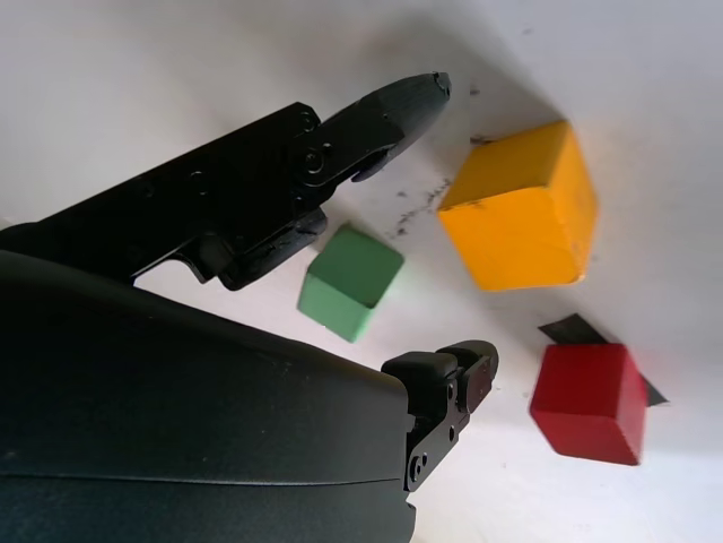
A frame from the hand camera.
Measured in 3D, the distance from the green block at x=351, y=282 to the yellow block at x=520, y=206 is 12 centimetres.
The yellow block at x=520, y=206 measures 7 centimetres across.
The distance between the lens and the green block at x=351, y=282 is 26 centimetres.
